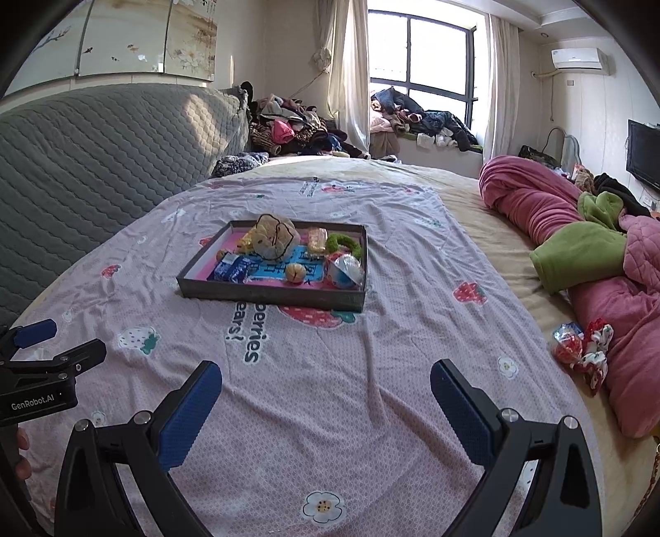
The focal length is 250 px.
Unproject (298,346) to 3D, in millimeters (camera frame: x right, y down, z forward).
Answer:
(-34, 67, 292)

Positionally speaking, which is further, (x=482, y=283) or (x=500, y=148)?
(x=500, y=148)

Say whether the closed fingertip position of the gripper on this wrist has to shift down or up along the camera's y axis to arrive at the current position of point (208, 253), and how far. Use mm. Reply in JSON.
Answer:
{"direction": "up", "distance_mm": 107}

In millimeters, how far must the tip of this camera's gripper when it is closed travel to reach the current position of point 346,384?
133

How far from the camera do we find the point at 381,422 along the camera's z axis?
8.25 inches

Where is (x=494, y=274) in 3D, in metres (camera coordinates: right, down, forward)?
(0.339, -0.029, 0.433)

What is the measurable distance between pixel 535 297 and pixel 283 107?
219.1 centimetres

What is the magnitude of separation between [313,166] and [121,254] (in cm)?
108.8

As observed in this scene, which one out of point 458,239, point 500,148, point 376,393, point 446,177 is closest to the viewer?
point 376,393

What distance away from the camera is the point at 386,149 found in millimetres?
2401

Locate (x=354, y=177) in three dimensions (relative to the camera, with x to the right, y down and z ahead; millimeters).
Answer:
(121, -501, 1060)

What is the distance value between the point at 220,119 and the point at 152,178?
2.351 ft

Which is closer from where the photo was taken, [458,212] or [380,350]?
[380,350]

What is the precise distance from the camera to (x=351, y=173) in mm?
1128

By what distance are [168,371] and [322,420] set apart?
0.619 ft

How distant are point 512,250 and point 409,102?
9.484ft

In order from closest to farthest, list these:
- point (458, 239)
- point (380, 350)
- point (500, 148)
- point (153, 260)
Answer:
point (380, 350)
point (153, 260)
point (458, 239)
point (500, 148)

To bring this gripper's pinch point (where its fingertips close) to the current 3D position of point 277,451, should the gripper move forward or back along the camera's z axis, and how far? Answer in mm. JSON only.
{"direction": "forward", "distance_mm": 55}

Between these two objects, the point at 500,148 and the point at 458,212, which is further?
the point at 500,148

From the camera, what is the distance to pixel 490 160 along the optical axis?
0.760 metres

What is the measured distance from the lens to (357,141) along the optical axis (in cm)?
218.4

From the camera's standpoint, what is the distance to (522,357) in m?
0.256

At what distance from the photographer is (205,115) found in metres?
1.040

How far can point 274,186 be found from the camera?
2.717 feet

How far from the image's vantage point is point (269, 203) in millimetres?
678

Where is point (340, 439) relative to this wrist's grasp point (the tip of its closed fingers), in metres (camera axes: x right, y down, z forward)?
(0.010, 0.097, 0.068)

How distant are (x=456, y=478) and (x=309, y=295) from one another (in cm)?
28.5
